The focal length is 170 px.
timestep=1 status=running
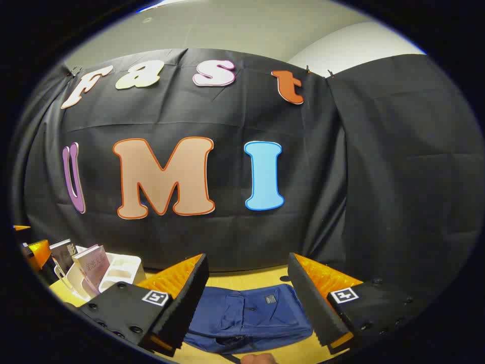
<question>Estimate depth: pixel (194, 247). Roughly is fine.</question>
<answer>I'd say 53cm.</answer>
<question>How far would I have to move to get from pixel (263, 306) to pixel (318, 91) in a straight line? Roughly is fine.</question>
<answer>Best guess: 121cm.</answer>
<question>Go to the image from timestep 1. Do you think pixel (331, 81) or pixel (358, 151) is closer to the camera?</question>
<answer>That's pixel (358, 151).</answer>
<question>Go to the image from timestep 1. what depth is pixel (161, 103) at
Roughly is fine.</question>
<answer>I'd estimate 48cm.</answer>
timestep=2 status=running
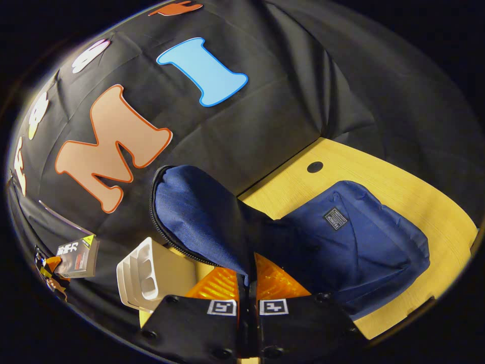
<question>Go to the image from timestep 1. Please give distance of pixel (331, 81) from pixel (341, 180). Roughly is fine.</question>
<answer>The distance is about 76cm.</answer>
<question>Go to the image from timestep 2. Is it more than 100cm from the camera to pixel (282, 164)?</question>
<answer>Nope.</answer>
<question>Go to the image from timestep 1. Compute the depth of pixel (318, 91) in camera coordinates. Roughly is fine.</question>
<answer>I'd estimate 77cm.</answer>
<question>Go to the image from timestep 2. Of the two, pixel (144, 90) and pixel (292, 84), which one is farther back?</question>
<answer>The more distant is pixel (292, 84).</answer>
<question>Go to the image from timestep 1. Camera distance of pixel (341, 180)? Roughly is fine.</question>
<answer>Maybe 69cm.</answer>
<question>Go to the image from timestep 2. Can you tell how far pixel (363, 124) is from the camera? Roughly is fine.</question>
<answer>Somewhere near 44cm.</answer>
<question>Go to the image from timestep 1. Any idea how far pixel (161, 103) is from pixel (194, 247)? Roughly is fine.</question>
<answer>Looks like 62cm.</answer>
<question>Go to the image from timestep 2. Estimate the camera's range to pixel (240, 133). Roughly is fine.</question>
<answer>Somewhere near 43cm.</answer>
